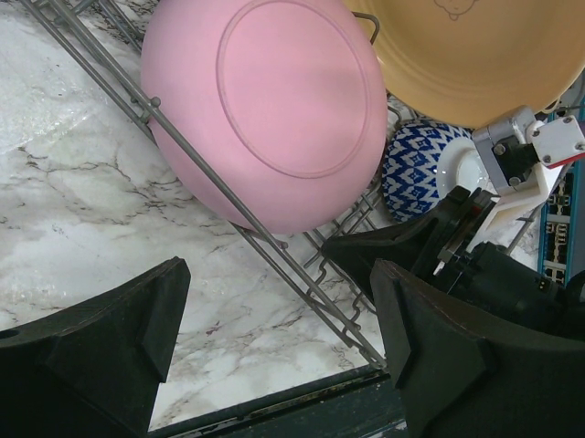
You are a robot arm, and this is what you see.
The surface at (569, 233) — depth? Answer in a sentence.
The camera is 48.2 centimeters from the surface at (569, 233).
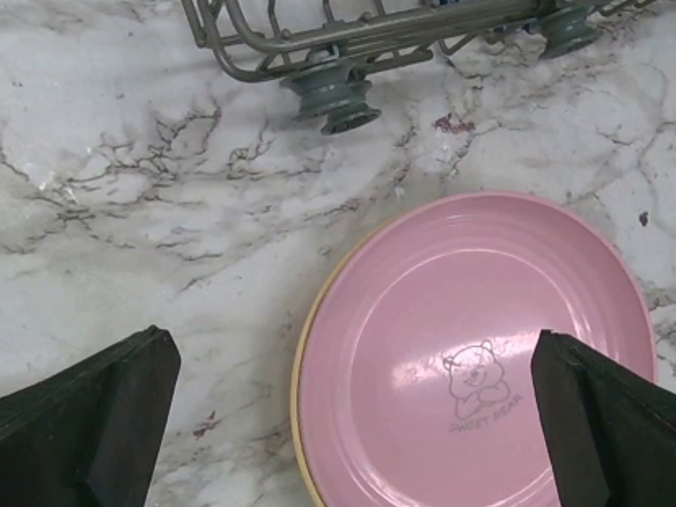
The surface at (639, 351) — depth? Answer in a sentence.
The camera is 34.2 centimeters from the surface at (639, 351).
